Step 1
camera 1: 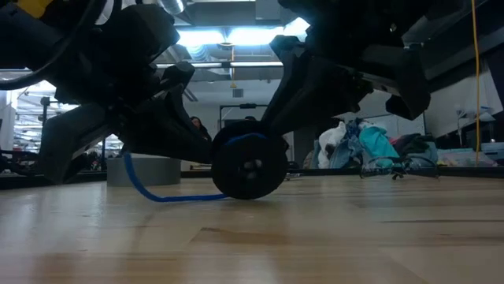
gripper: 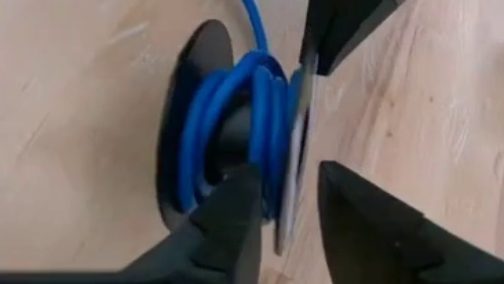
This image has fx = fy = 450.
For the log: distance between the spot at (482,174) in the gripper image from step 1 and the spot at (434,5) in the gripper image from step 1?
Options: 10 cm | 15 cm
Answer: 10 cm
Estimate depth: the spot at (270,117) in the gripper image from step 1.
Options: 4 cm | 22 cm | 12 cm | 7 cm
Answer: 12 cm
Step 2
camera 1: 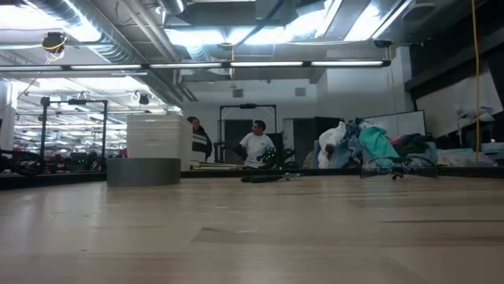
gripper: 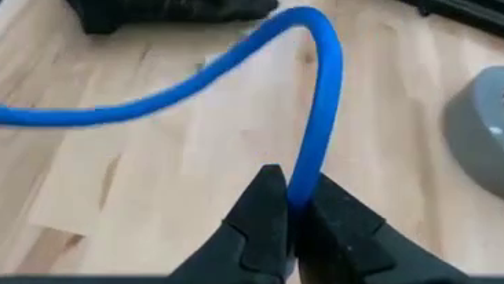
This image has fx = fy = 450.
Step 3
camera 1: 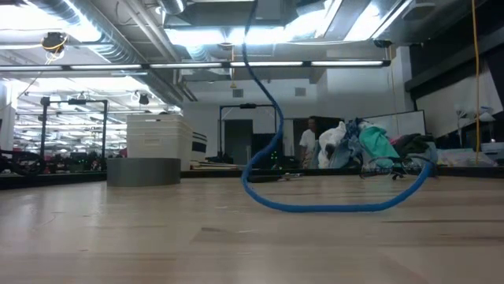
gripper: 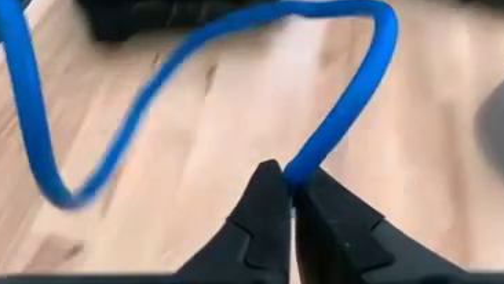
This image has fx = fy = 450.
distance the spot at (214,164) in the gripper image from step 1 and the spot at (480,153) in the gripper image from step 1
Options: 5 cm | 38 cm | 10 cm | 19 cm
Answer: 19 cm
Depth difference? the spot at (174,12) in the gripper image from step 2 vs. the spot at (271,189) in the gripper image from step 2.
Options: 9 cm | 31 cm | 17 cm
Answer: 31 cm
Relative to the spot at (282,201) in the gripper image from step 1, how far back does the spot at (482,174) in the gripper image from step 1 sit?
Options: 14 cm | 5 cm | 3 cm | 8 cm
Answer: 14 cm
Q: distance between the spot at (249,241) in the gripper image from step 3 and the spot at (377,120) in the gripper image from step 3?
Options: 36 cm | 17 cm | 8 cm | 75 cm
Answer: 36 cm
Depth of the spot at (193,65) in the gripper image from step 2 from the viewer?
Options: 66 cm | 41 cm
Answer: 41 cm
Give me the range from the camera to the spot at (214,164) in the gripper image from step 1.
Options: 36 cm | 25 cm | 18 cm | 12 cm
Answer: 12 cm
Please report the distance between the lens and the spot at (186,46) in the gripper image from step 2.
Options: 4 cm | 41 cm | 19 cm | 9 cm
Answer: 41 cm
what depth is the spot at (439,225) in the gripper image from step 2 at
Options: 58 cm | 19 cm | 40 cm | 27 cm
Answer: 40 cm
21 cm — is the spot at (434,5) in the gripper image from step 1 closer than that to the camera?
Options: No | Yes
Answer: No
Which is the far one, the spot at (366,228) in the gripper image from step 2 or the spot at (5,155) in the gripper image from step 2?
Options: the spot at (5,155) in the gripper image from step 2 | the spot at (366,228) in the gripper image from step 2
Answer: the spot at (5,155) in the gripper image from step 2
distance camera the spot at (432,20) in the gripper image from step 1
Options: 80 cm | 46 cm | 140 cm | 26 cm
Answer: 26 cm
